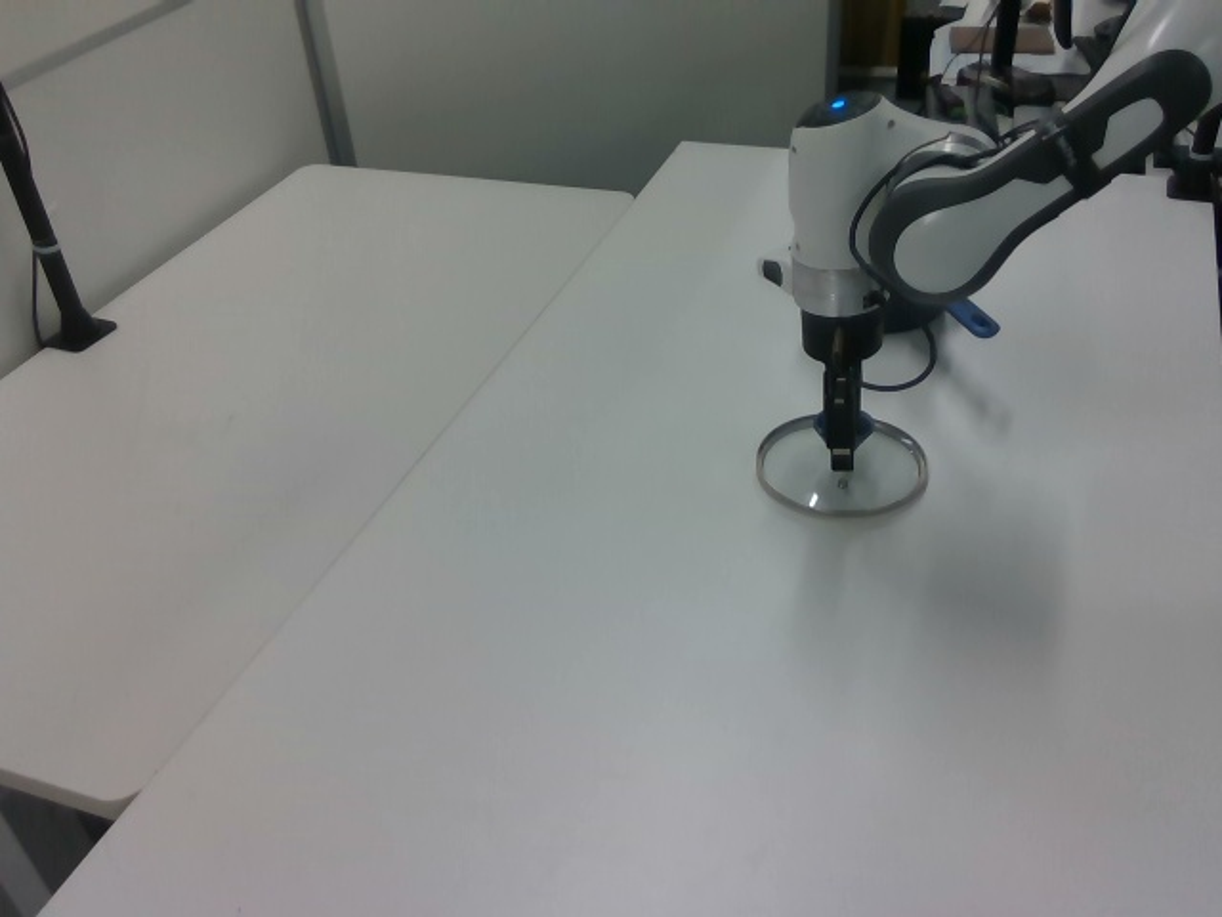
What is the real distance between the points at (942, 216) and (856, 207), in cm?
11.2
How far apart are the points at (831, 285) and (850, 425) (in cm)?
13.5
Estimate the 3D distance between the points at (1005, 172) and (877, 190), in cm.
13.7
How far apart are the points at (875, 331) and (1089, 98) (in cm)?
28.8
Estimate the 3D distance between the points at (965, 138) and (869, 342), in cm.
19.8
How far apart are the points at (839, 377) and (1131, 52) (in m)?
0.367
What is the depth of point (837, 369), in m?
1.069
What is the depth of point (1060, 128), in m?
0.826
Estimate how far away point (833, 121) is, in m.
0.936
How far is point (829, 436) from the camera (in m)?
1.080
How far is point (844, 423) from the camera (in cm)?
106.7
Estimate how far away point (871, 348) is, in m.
1.062
